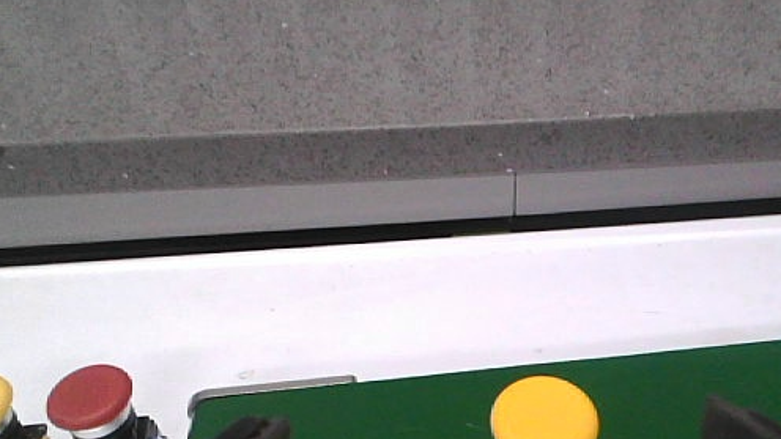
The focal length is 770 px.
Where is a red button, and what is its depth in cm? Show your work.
Position in the image: (90, 397)
Endpoints: (48, 398), (129, 398)
Span in pixels = 129 - 48 = 81 px
Real span ~ 3.7 cm
Depth = focal length * real span / span in pixels = 770 * 3.7 / 81 = 35.2 cm
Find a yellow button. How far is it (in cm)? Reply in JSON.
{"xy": [545, 422], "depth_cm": 26.7}
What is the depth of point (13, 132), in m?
0.489
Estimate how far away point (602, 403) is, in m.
0.370
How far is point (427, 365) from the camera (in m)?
0.477
